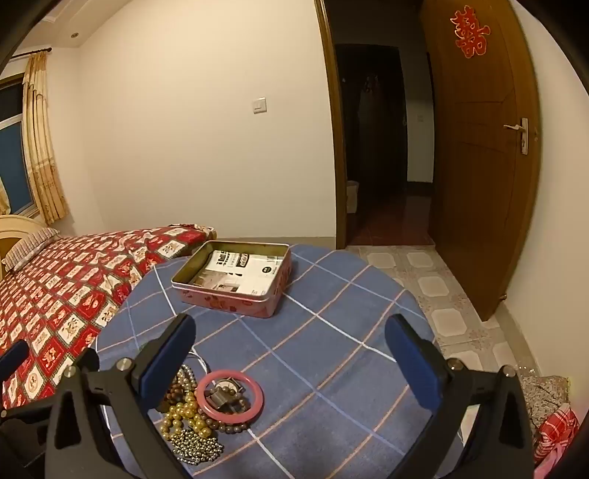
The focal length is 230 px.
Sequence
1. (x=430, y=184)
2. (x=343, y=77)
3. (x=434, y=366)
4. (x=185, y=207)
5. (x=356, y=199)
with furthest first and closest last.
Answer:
(x=430, y=184), (x=343, y=77), (x=356, y=199), (x=185, y=207), (x=434, y=366)

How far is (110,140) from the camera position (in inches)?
55.95

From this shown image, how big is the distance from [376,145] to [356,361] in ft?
9.819

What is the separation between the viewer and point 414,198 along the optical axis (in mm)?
2618

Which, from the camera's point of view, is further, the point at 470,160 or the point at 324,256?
the point at 470,160

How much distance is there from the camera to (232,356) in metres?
0.281

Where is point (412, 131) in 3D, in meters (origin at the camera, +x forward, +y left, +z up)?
(2.539, -1.607, 1.489)

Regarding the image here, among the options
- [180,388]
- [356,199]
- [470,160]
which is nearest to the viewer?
[180,388]

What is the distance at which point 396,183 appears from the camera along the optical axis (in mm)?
2895

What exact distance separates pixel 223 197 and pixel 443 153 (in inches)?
65.02

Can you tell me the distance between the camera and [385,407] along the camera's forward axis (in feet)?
0.621

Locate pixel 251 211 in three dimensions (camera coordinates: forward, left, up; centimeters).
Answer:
(162.7, 31.6, 20.4)

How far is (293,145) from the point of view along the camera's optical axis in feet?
4.494

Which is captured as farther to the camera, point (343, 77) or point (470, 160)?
point (343, 77)

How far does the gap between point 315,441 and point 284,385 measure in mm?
85

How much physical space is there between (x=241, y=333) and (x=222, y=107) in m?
1.472

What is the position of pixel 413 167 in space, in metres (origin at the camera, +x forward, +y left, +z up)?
(2.786, -1.677, 1.031)

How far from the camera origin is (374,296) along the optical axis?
0.351m

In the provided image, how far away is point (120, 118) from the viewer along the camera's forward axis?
1.323m

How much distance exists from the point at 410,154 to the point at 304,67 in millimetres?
2219

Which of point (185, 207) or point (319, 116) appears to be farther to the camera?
point (185, 207)

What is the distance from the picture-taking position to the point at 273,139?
1.362 metres

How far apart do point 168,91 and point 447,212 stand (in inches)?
87.06
